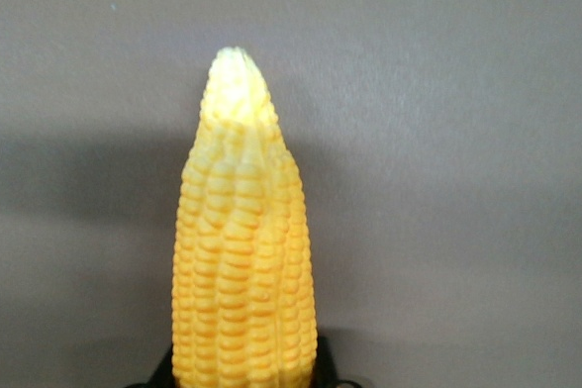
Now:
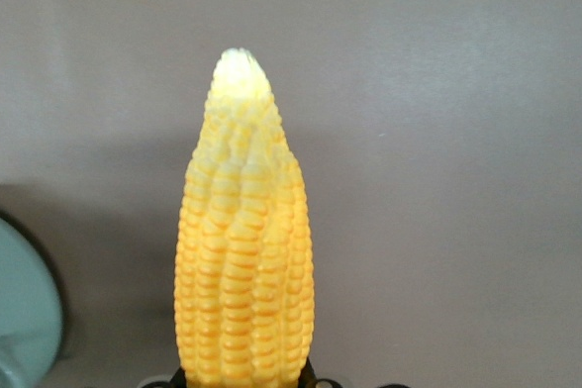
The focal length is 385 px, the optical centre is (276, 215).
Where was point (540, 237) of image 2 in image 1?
[392, 270]
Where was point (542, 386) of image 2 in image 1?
out of view
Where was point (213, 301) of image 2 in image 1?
moved
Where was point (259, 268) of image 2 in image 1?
moved
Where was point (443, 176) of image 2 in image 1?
[169, 69]
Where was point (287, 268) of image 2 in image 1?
moved
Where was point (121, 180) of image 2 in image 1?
out of view
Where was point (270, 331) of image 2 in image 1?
moved
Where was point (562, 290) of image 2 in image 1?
out of view
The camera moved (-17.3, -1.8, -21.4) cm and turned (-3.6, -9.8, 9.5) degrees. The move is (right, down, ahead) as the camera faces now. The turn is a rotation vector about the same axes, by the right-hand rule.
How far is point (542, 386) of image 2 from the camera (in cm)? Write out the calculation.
In image 1: out of view, so can't triangulate
Depth by eye: about 38.9 cm
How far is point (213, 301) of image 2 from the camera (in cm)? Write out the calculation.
In image 1: it moved, so can't triangulate
Depth by eye: about 10.9 cm
